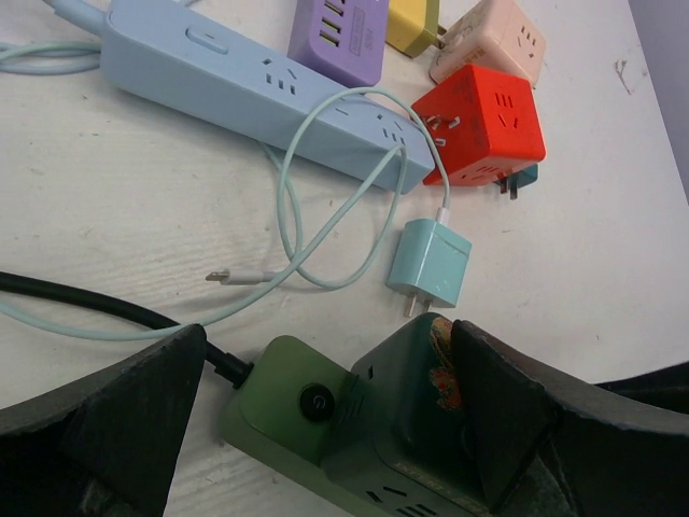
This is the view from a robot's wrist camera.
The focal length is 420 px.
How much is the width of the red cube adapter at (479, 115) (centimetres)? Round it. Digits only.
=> 7
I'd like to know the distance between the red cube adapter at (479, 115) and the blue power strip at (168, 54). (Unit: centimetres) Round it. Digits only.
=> 17
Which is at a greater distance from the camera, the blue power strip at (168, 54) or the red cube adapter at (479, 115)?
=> red cube adapter
